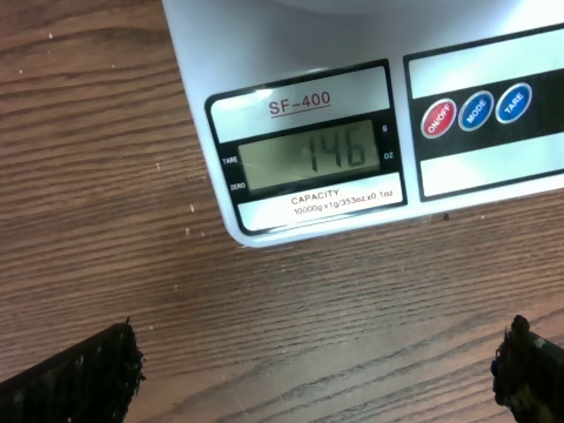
Prompt: Along the approach axis only, how far from the fingertips to the scale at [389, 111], in mm?
Response: Only counting the approach direction, the scale is forward of the fingertip plane by 74 mm.

Prompt: How far are the fingers' ends from the display, in mm?
Response: The gap between the jaw tips and the display is about 77 mm.

Prompt: Must the end effector translate rightward to align with the scale?
Response: Yes

Prompt: How much up-down offset separates the scale from the TCP's approach line in the tool frame, in mm?
Response: In the eye-in-hand camera, the up/down gap between the gripper's aim and the scale is 43 mm up.

